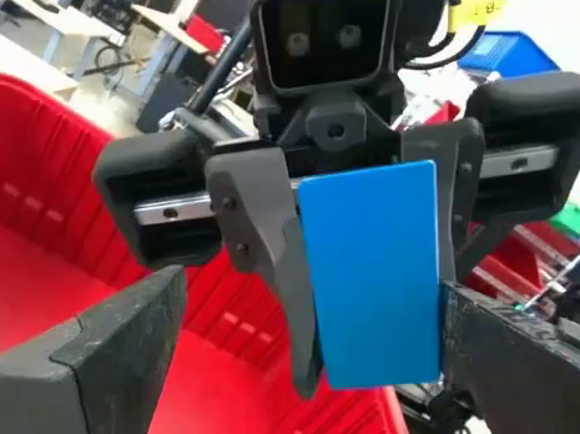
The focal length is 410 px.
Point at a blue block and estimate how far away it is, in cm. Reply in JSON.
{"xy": [369, 207], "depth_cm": 9.4}
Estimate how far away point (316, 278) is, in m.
0.100
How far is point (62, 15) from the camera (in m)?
2.208
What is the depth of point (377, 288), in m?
0.100
